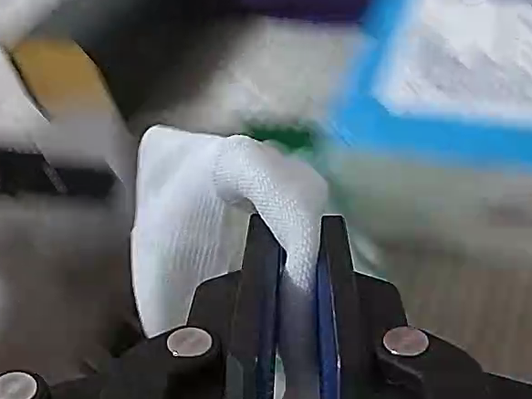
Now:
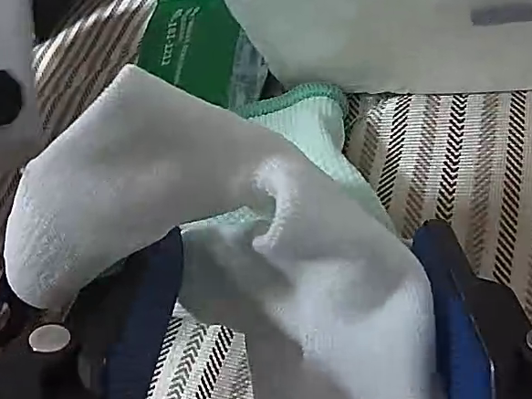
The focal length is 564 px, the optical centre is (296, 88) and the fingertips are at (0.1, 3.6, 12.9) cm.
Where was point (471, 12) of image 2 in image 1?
[490, 215]
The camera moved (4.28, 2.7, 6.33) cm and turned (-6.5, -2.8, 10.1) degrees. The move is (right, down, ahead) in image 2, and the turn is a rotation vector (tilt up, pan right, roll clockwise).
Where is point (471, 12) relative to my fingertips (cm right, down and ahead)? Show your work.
Same point in image 1: (490, 215)
Lens distortion: too large to triangulate
Estimated depth ≈ 12.4 cm
Right of the camera ≈ 4.0 cm
Down from the camera ≈ -1.7 cm
Offset = (right, down, depth) − fingertips = (4.0, -1.7, 12.4) − (0.1, 3.6, 12.9) = (3.9, -5.3, -0.5) cm
Between the fingers? no
